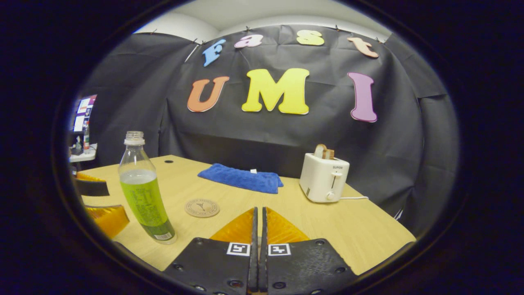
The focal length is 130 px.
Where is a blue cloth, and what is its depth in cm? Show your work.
Pixel: (241, 178)
Endpoints: (201, 171), (283, 185)
Apparent span = √((283 - 201)² + (185 - 171)²) = 83 px
Real span ≈ 36.3 cm
Distance from the camera = focal length × real span / apparent span = 130 × 36.3 / 83 = 56.9 cm
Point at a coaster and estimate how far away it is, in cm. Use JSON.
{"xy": [202, 207], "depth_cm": 29.6}
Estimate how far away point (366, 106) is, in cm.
47.2
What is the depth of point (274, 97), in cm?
66.8
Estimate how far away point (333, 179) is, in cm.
38.6
